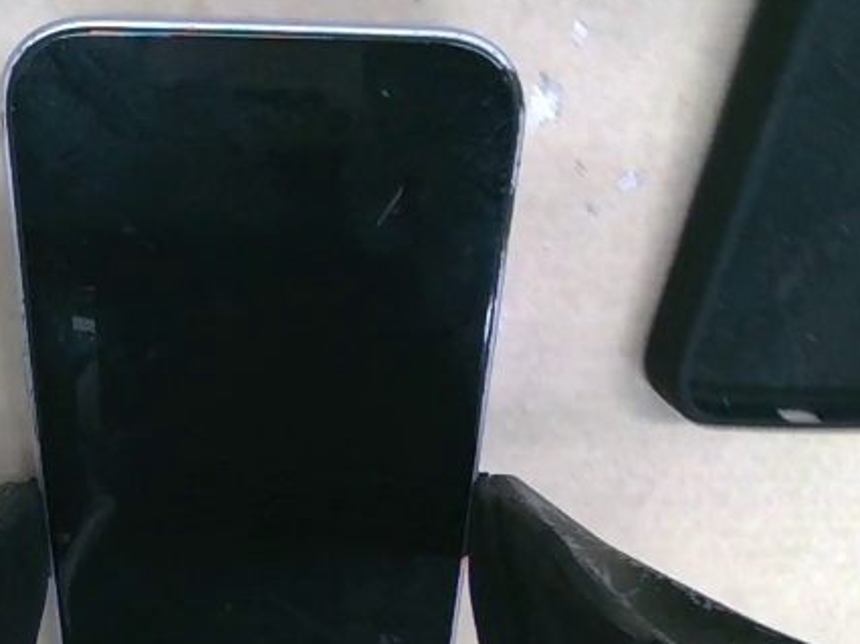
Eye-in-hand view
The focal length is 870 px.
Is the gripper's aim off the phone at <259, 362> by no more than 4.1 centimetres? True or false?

true

